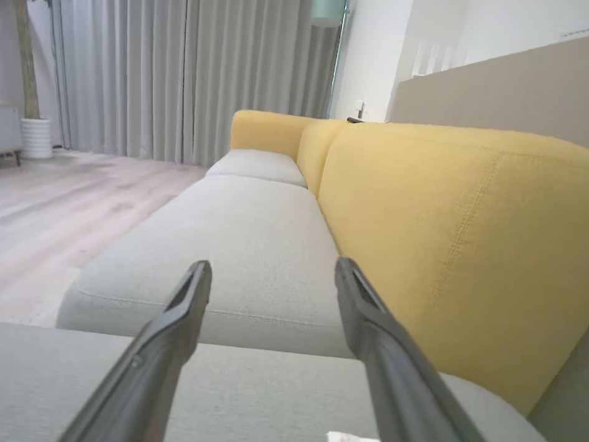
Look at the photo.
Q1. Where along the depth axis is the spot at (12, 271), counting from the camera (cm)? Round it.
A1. 102 cm

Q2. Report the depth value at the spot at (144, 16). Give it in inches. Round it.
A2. 119 in

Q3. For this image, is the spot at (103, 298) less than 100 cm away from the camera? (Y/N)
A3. Y

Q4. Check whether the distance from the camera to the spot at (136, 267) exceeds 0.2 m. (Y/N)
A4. Y

